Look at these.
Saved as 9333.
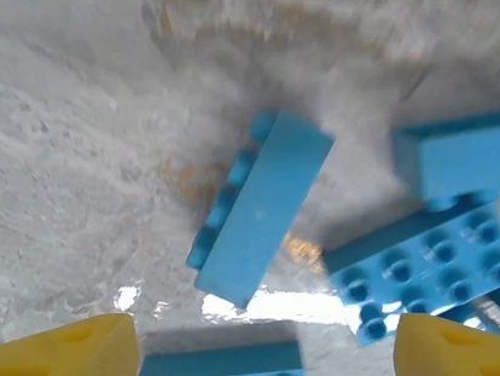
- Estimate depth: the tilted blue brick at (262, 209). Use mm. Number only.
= 150
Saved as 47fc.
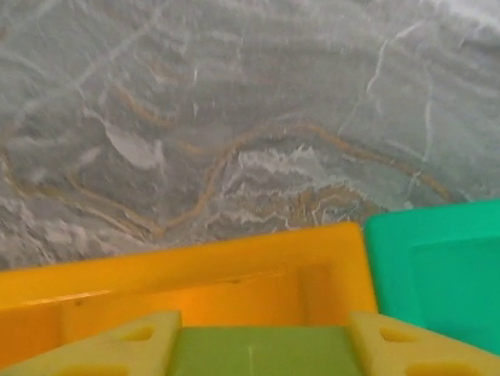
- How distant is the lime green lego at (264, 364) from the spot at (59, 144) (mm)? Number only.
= 165
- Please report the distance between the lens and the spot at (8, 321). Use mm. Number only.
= 149
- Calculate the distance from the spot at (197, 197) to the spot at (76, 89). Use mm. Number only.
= 75
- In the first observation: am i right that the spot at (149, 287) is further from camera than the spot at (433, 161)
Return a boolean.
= True
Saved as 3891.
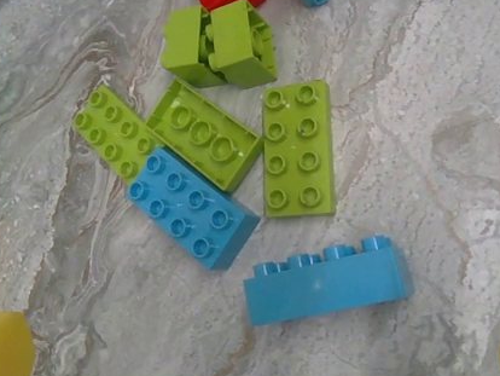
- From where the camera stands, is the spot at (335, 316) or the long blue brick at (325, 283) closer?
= long blue brick at (325, 283)
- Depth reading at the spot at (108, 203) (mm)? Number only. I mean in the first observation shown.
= 182
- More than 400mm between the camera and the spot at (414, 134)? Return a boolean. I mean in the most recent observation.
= False
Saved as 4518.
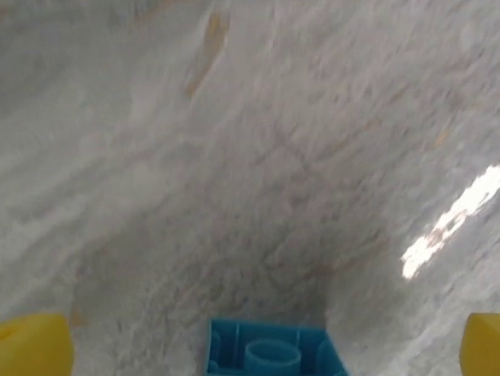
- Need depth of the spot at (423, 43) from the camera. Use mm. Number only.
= 124
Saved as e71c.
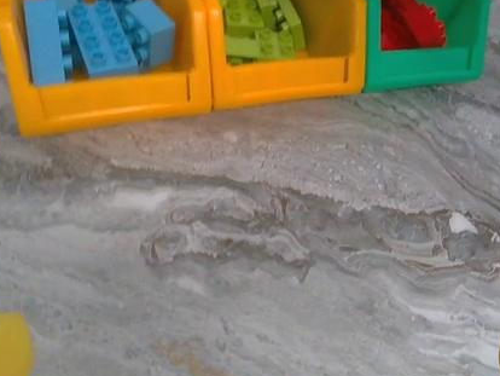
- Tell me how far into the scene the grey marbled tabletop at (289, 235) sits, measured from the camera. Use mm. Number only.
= 312
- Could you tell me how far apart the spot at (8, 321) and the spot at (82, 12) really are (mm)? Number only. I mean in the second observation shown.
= 145
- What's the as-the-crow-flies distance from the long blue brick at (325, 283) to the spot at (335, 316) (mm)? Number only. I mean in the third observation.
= 36
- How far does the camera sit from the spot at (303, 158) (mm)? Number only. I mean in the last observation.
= 348
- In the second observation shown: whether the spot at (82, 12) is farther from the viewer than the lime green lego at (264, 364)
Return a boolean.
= True
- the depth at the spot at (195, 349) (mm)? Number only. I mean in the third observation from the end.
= 240
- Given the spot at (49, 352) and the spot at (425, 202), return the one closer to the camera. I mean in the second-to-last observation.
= spot at (49, 352)
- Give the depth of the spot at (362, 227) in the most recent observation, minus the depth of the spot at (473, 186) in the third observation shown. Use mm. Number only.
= 130
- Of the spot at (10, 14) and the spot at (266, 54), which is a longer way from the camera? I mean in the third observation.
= spot at (10, 14)
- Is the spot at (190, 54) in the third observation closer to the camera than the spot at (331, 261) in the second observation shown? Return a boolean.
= False
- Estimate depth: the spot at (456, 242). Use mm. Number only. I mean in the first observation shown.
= 166
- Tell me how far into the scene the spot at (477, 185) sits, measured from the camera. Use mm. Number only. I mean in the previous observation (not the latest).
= 128
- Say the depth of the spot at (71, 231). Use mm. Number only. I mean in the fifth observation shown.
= 284
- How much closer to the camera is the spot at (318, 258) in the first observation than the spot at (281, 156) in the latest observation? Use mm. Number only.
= 158
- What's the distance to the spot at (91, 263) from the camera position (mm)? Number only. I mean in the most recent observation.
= 276
